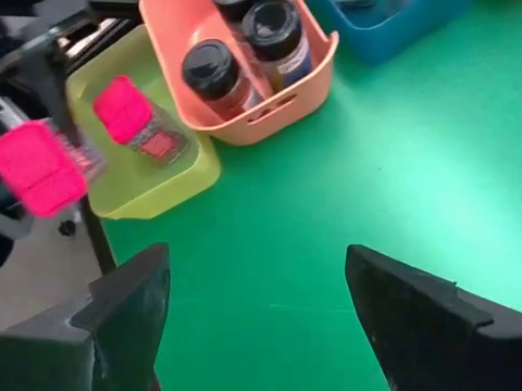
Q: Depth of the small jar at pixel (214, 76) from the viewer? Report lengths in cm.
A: 27.4 centimetres
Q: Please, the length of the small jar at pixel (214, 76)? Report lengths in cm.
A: 6.5 centimetres
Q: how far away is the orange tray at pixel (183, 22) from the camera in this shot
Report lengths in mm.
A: 404 millimetres
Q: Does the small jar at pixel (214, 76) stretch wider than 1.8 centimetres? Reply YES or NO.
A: YES
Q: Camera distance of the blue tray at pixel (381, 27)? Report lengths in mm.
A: 283 millimetres
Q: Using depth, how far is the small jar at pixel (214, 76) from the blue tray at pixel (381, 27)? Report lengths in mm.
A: 141 millimetres
